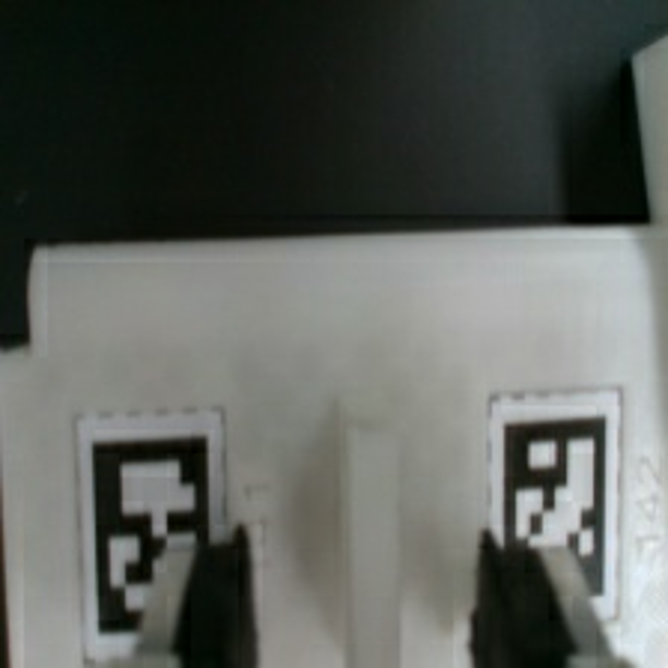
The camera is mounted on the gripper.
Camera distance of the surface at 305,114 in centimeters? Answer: Maybe 9.4 centimeters.
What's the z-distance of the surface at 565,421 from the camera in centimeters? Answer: 9.0 centimeters, roughly.
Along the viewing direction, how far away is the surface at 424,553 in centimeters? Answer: About 8.9 centimeters from the camera.
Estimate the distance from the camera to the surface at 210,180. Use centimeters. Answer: 9.3 centimeters or so.
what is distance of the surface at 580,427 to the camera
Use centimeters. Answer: 9.0 centimeters, roughly.
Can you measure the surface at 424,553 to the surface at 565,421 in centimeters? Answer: They're about 3.0 centimeters apart.
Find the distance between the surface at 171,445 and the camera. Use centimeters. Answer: Maybe 8.4 centimeters.
